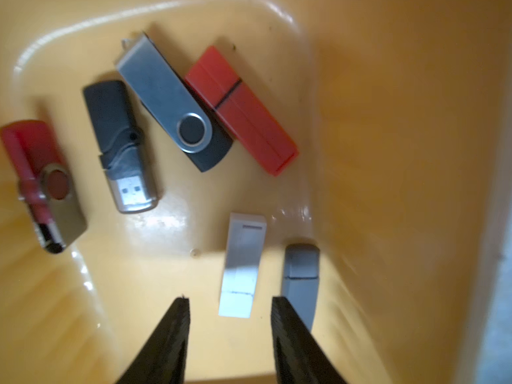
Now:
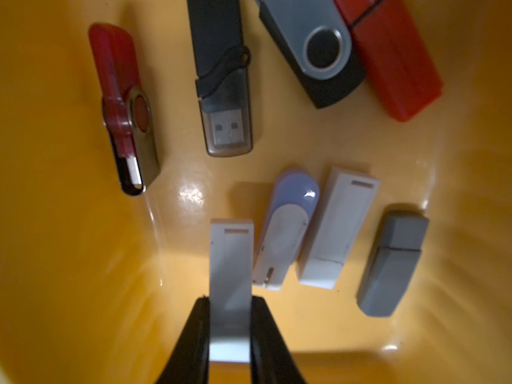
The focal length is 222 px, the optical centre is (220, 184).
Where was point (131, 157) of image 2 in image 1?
[50, 221]
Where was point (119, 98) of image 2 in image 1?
[31, 178]
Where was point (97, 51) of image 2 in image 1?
[7, 146]
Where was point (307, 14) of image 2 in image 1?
[174, 106]
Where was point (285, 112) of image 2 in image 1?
[182, 172]
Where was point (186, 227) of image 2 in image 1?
[116, 271]
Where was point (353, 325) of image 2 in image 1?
hidden
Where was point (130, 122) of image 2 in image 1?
[43, 195]
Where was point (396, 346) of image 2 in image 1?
hidden
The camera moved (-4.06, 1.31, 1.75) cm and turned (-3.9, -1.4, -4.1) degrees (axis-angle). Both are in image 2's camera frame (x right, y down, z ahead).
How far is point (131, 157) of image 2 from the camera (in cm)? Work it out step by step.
Same point in image 1: (50, 221)
Lens distortion: small
With the camera's turn undone = (50, 221) rotated by (3.9, 1.4, 4.1) degrees = (58, 193)
Parallax in x = 58 - 131 = -73 px
Pixels from centre = 58 - 220 = -162 px
Depth = (focal length * move right - pixels from centre * move ahead) / parallax = (222 * (-4.06) - (-162) * 1.75) / (-73) = (-901.32 - (-283.5)) / (-73) = -617.82 / (-73) = 8.5 cm
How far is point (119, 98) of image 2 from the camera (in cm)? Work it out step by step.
Same point in image 1: (31, 178)
Lens distortion: small, but non-square pixels can throw off triangulation
Depth by eye: about 7.3 cm
